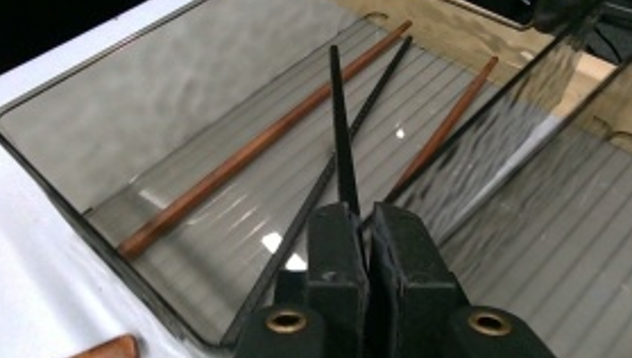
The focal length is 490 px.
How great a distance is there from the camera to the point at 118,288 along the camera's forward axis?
23.4 centimetres

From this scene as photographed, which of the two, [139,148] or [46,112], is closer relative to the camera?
[46,112]

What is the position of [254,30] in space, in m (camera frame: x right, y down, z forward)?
(-0.036, -0.087, 0.295)

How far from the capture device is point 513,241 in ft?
0.779

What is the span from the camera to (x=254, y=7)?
28.7cm

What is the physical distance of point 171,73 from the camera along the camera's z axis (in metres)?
0.264

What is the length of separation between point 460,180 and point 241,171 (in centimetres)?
12.1

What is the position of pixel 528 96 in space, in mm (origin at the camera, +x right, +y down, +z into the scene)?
(98, -38, 229)

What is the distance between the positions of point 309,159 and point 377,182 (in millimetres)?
40

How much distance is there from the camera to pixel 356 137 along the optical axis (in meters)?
0.288

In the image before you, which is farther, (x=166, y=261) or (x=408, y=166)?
(x=408, y=166)

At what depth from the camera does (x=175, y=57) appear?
0.262 meters

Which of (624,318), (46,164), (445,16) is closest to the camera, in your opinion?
(624,318)

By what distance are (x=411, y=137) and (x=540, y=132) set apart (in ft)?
0.238

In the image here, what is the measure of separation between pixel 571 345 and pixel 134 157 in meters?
0.233

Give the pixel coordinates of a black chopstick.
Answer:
[340, 130]

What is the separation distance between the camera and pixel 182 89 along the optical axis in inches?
10.81

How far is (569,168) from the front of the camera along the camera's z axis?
0.827 feet
